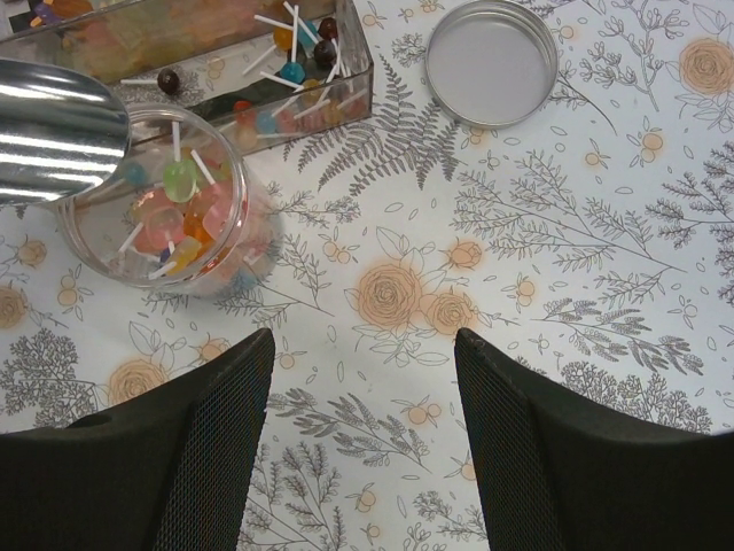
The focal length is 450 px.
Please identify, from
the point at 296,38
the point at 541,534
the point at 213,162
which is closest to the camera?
the point at 541,534

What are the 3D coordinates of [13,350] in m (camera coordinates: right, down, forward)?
(-0.231, 0.046, 0.290)

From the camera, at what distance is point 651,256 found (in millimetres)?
289

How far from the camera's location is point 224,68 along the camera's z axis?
0.999ft

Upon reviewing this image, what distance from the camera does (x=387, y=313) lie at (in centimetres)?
28.9

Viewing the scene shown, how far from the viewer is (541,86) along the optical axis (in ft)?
0.984

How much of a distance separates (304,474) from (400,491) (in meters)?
0.061

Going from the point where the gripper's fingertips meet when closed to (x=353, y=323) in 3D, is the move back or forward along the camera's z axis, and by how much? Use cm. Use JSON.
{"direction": "forward", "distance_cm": 14.0}

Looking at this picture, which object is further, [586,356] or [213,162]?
[586,356]

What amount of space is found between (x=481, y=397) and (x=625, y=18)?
31.6 cm

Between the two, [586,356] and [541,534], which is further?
[586,356]

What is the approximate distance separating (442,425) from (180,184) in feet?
0.689

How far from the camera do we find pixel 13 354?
0.290 m

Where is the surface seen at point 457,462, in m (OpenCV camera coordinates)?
(0.056, 0.113, 0.281)

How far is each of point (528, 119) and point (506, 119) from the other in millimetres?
15

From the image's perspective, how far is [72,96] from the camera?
0.147 m

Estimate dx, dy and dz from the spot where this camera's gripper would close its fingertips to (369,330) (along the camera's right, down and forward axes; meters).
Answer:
(0.003, 0.012, 0.139)

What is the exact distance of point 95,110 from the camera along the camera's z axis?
15.0cm

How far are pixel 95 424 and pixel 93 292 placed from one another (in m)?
0.260

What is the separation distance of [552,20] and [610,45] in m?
0.043

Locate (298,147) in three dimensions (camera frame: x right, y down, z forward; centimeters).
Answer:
(-4.6, -8.9, 30.0)

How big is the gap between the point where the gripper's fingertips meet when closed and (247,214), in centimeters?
9.7

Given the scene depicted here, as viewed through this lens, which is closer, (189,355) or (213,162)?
(213,162)

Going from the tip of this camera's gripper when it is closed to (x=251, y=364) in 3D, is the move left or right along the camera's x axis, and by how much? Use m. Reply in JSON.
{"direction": "left", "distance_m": 0.030}

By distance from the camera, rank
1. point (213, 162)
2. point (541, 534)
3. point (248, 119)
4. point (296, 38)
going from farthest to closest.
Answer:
1. point (296, 38)
2. point (248, 119)
3. point (213, 162)
4. point (541, 534)

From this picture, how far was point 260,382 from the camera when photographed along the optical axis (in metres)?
0.130

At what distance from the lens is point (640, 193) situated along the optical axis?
293 millimetres
